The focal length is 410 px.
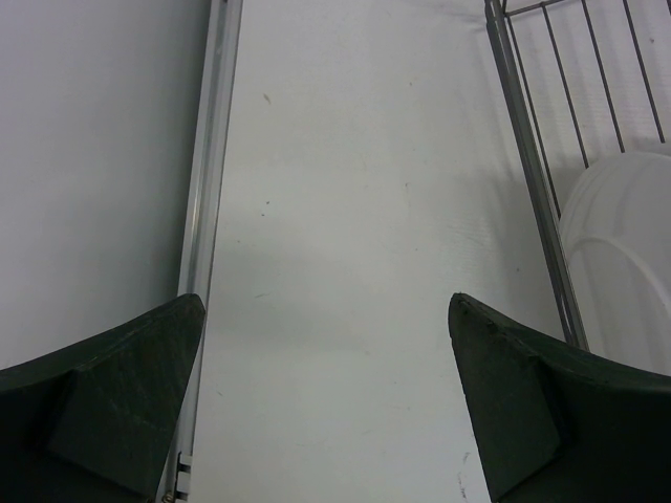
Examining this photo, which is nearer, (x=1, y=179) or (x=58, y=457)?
(x=58, y=457)

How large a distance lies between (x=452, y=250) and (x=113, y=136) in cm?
33.4

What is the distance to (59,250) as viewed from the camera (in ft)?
1.131

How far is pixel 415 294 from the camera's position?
369 millimetres

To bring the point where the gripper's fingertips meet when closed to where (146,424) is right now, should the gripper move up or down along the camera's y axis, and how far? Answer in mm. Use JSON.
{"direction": "down", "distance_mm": 27}

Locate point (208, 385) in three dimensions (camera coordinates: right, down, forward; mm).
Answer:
(-128, 126, 401)

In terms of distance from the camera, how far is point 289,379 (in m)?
0.388

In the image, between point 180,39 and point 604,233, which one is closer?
point 604,233

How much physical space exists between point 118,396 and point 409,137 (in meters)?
0.331

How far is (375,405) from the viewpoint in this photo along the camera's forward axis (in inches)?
14.77

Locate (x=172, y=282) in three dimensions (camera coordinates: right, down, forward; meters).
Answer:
(-0.184, 0.028, 0.453)

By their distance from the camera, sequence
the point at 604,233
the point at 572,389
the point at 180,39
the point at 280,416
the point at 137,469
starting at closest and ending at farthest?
the point at 572,389 → the point at 137,469 → the point at 604,233 → the point at 280,416 → the point at 180,39

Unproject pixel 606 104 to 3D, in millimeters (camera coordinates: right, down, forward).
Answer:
(228, -130, 345)

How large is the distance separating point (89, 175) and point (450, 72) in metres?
0.338

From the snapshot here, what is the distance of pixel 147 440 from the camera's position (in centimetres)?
10.6

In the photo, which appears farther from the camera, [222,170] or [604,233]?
[222,170]

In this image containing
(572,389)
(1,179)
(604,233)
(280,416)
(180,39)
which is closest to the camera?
(572,389)

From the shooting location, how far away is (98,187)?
1.236 ft

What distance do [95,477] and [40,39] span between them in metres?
0.354

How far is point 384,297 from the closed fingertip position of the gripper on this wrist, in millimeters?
230

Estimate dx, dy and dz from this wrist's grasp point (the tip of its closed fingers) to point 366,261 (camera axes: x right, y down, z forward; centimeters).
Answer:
(3.2, -1.2, 22.7)

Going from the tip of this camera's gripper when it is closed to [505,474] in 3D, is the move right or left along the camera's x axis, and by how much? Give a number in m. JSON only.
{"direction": "right", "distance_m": 0.047}

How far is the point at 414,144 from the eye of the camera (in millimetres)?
370

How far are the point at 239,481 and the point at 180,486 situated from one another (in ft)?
0.232

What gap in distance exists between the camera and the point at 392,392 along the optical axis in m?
0.373

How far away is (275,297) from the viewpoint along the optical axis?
390mm

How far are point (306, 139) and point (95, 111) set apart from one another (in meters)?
0.190
